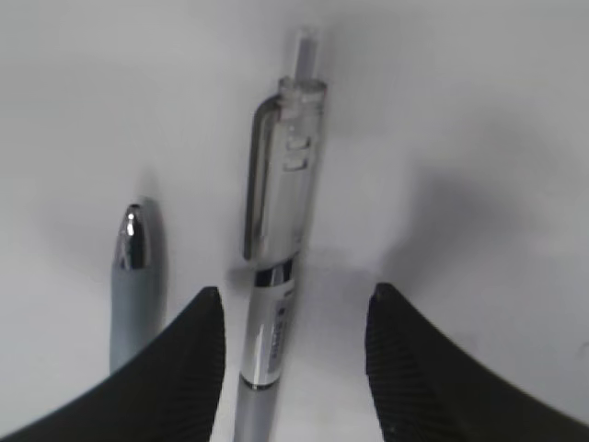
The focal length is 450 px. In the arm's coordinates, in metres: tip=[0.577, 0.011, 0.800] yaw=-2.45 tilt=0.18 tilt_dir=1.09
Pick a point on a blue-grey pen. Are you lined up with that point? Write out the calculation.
Blue-grey pen: pixel (133, 287)
Going straight down, the gripper lands at: (292, 298)
Error right in the picture ≈ -0.041 m
Error up in the picture ≈ 0.003 m
Picture right, in the arm's axes = (cos(yaw), sin(yaw)) = (cos(-2.45), sin(-2.45)) = (-0.770, -0.638)
Picture up, in the arm's axes = (-sin(yaw), cos(yaw)) = (0.638, -0.770)
Move = error right × picture right + error up × picture up = -0.041 × (-0.770, -0.638) + 0.003 × (0.638, -0.770) = (0.033, 0.024) m
New position = tip + move = (0.577, 0.011) + (0.033, 0.024) = (0.610, 0.035) m
Length of the move = √(0.033² + 0.024²) = 0.041 m
Lined up (within 0.02 m)? 0.041 ≥ 0.02, so no
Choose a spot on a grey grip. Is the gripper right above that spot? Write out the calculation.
Grey grip: pixel (135, 315)
Going straight down, the gripper lands at: (292, 298)
Error right in the picture ≈ -0.042 m
Error up in the picture ≈ -0.005 m
Picture right, in the arm's axes = (cos(yaw), sin(yaw)) = (cos(-2.45), sin(-2.45)) = (-0.770, -0.638)
Picture up, in the arm's axes = (-sin(yaw), cos(yaw)) = (0.638, -0.770)
Move = error right × picture right + error up × picture up = -0.042 × (-0.770, -0.638) + (-0.005) × (0.638, -0.770) = (0.029, 0.031) m
New position = tip + move = (0.577, 0.011) + (0.029, 0.031) = (0.606, 0.042) m
Length of the move = √(0.029² + 0.031²) = 0.042 m
Lined up (within 0.02 m)? 0.042 ≥ 0.02, so no
